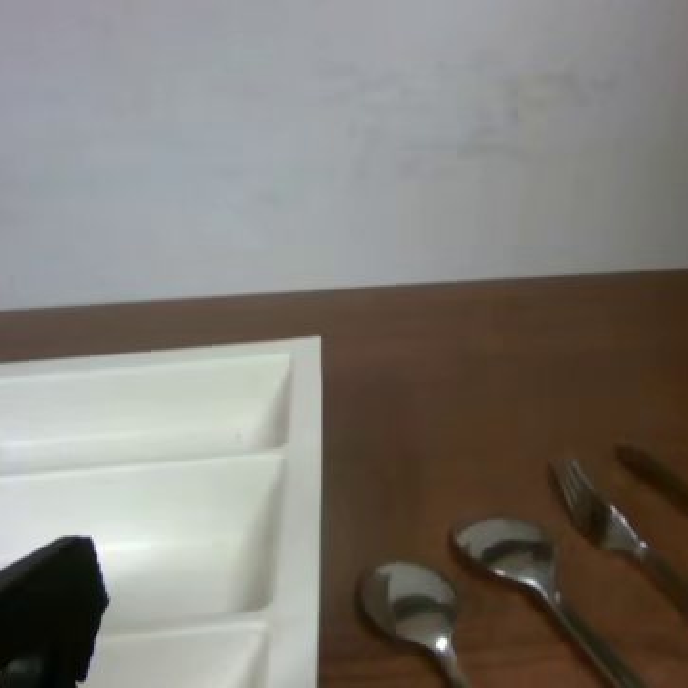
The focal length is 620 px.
From the fingertips, the distance to the spoon seen at (406, 593) comes to twenty-two centimetres.
Laterally, the fork seen at (601, 524) lies away from the gripper tips by eleven centimetres right.
